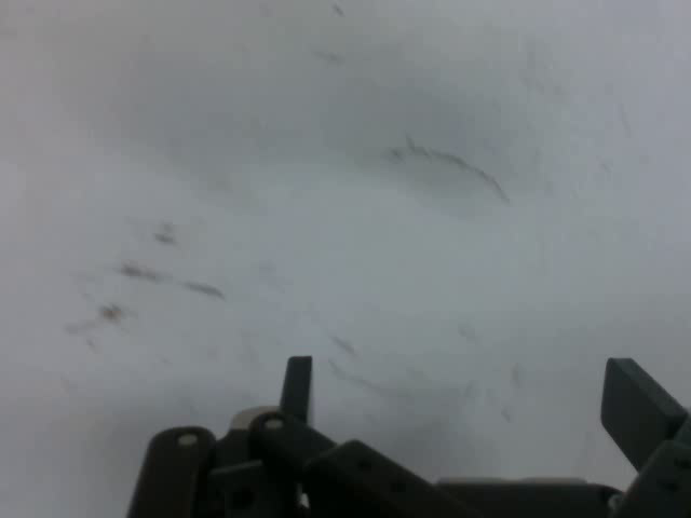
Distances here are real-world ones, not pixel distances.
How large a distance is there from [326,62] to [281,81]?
2.0 centimetres

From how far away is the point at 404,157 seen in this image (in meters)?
0.264

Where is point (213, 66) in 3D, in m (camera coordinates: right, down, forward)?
(-0.053, -0.076, 0.261)

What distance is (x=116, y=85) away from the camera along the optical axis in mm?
264

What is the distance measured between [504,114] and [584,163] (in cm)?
3.7

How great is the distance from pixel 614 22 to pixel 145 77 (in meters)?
0.184

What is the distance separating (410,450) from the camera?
0.287 metres

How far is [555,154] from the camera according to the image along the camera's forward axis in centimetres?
26.1

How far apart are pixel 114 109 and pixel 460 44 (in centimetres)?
14.0

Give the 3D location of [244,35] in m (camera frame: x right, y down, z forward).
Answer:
(-0.040, -0.088, 0.258)

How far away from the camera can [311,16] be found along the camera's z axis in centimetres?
25.6

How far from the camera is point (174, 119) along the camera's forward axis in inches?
10.45

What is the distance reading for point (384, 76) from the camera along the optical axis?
0.258m

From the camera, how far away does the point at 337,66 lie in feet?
0.849

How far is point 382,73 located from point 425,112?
0.023m

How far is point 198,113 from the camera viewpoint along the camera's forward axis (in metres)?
0.265

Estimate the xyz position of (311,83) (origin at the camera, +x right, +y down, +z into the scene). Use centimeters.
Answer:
(-1.4, -7.0, 26.0)
